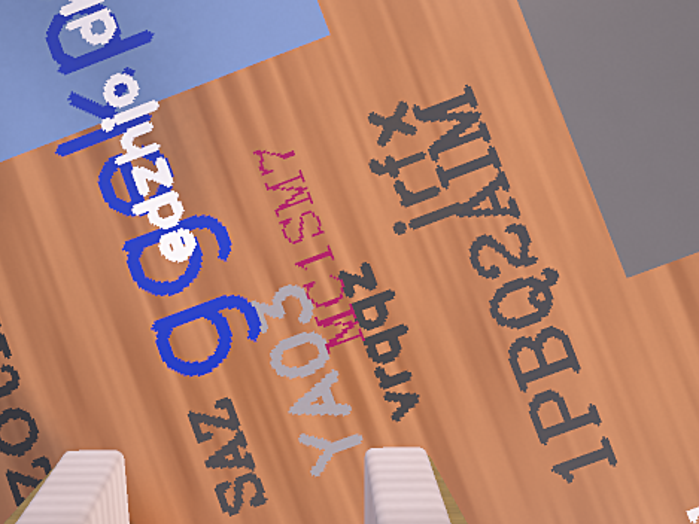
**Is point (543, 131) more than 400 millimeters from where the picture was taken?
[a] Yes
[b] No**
[b] No

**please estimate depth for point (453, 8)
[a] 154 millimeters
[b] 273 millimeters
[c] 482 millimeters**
[a] 154 millimeters

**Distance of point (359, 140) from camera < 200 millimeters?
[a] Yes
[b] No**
[a] Yes

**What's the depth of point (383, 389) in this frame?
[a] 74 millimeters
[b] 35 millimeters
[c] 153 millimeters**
[c] 153 millimeters

